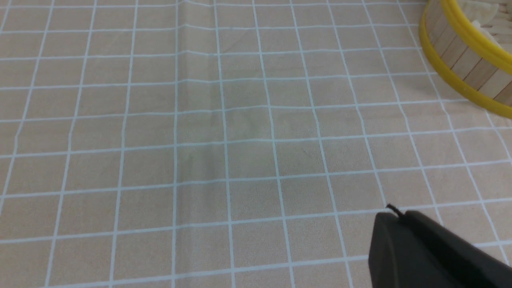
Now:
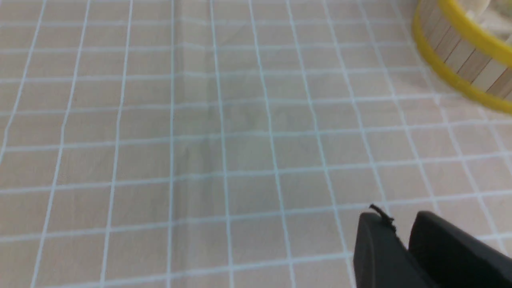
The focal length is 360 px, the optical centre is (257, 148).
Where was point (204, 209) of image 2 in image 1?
[206, 215]
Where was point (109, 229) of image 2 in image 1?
[116, 232]
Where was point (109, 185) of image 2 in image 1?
[115, 191]
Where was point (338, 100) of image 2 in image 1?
[341, 106]
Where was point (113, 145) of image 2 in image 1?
[118, 152]
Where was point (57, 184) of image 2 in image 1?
[66, 189]
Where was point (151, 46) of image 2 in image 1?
[157, 53]
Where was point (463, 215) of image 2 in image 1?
[465, 222]
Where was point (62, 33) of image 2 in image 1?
[71, 41]
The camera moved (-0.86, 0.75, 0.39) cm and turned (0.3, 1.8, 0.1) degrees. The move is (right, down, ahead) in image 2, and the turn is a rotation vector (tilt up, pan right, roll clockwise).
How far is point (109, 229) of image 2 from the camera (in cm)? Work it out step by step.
Same point in image 1: (116, 232)
Lens distortion: small
Corrected for the turn = (116, 232) rotated by (-0.3, -1.8, -0.1) degrees = (103, 235)
Shift in x = 103 − 109 = -6 px, too small to triangulate
Depth ≈ 28.2 cm
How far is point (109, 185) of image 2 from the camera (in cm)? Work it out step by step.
Same point in image 1: (115, 191)
Lens distortion: small
Corrected for the turn = (115, 191) rotated by (-0.3, -1.8, -0.1) degrees = (102, 194)
Shift in y = 194 − 185 = 9 px, too small to triangulate
Depth ≈ 30.1 cm
